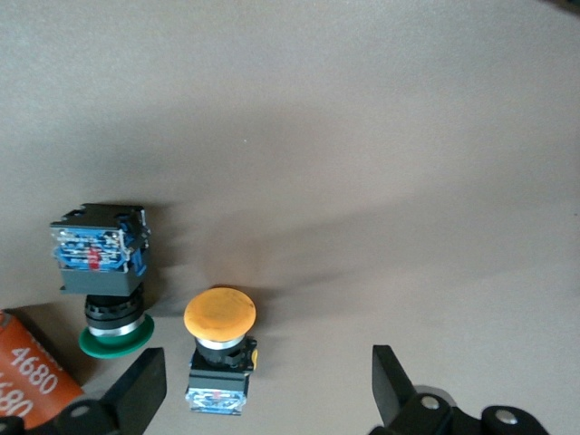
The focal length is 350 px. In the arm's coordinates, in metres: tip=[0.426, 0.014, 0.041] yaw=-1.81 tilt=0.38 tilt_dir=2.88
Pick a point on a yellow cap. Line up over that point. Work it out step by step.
Yellow cap: pixel (220, 314)
Spot straight below the gripper: (275, 286)
Offset right in the image ≈ -0.029 m
Offset up in the image ≈ 0.000 m
Image right, in the arm's axes = (cos(yaw), sin(yaw)) = (cos(-1.81), sin(-1.81)) = (-0.237, -0.972)
Image up, in the arm's axes = (-sin(yaw), cos(yaw)) = (0.972, -0.237)
Move = offset right × image right + offset up × image up = -0.029 × (-0.237, -0.972) + 0.000 × (0.972, -0.237) = (0.007, 0.028) m
Goal = tip + move = (0.426, 0.014) + (0.007, 0.028) = (0.433, 0.042) m
Distance to move = √(0.007² + 0.028²) = 0.029 m
Lined up already (within 0.02 m)? 0.029 ≥ 0.02, so no
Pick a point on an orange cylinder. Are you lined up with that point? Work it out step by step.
Orange cylinder: pixel (37, 389)
Spot straight below the gripper: (275, 286)
Offset right in the image ≈ -0.143 m
Offset up in the image ≈ -0.051 m
Image right, in the arm's axes = (cos(yaw), sin(yaw)) = (cos(-1.81), sin(-1.81)) = (-0.237, -0.972)
Image up, in the arm's axes = (-sin(yaw), cos(yaw)) = (0.972, -0.237)
Move = offset right × image right + offset up × image up = -0.143 × (-0.237, -0.972) + (-0.051) × (0.972, -0.237) = (-0.016, 0.151) m
Goal = tip + move = (0.426, 0.014) + (-0.016, 0.151) = (0.410, 0.165) m
Distance to move = √((-0.016)² + 0.151²) = 0.152 m
Lined up (within 0.02 m)? 0.152 ≥ 0.02, so no
